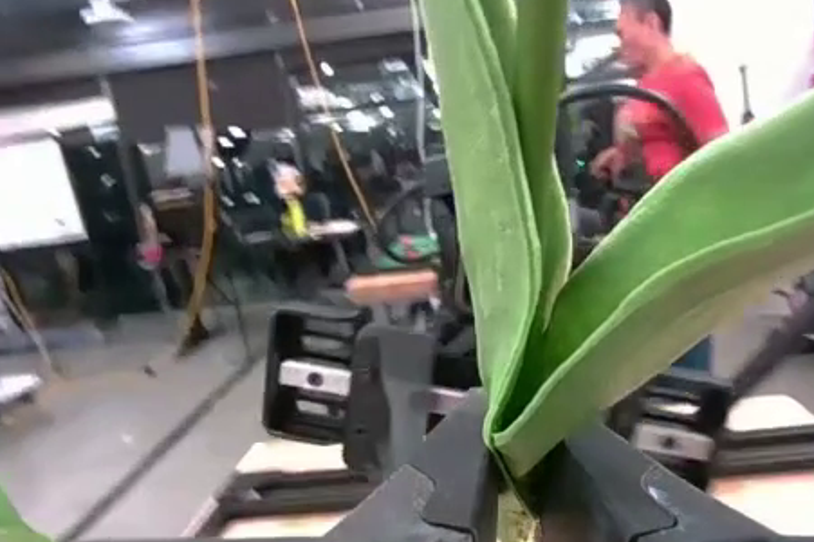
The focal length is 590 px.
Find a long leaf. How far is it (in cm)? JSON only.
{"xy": [481, 130], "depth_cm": 8.8}
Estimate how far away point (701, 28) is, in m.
3.888
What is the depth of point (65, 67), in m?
4.524
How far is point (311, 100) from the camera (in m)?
4.755
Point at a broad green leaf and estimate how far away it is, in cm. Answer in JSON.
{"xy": [782, 196], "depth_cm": 7.8}
